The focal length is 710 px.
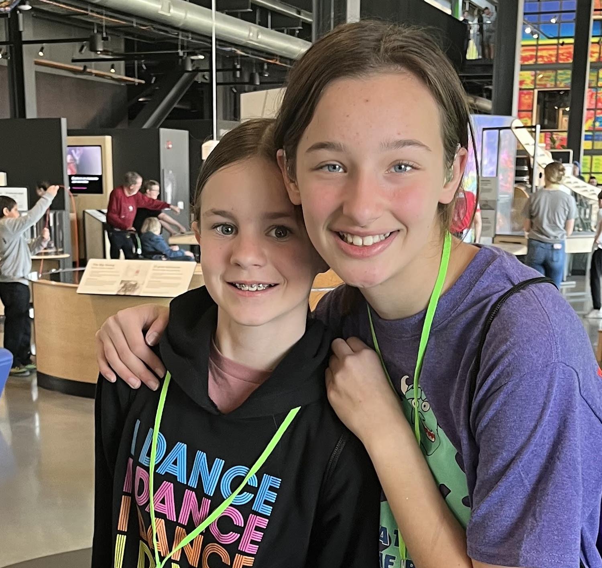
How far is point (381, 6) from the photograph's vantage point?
469 inches

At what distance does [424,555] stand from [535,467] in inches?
9.2

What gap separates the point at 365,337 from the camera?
1330mm

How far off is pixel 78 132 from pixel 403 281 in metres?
14.1

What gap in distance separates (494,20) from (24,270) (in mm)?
16067

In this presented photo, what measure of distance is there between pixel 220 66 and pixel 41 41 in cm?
715

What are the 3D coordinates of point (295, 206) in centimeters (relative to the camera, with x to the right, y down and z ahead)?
(-1, -13, 118)

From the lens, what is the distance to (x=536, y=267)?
8.72 m

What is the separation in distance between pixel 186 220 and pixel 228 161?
13339 millimetres

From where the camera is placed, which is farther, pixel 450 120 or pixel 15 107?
pixel 15 107

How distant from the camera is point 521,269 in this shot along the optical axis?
1.12 m

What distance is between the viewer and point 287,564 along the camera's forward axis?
47.1 inches

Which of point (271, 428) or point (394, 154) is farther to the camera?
point (271, 428)

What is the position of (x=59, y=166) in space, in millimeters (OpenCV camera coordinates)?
(-4141, -2014, 12203)

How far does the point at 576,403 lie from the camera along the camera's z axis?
3.10 feet

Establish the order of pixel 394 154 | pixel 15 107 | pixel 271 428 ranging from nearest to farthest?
pixel 394 154 < pixel 271 428 < pixel 15 107

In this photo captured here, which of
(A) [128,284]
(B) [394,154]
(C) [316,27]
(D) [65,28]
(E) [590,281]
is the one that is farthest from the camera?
(D) [65,28]

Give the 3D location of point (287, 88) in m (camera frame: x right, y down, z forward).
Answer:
(-0.02, -0.33, 1.18)

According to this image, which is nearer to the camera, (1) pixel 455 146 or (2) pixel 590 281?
(1) pixel 455 146

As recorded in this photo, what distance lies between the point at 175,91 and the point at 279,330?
18.2 m

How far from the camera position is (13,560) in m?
3.33

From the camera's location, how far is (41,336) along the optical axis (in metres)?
5.77

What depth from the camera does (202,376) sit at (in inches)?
49.5
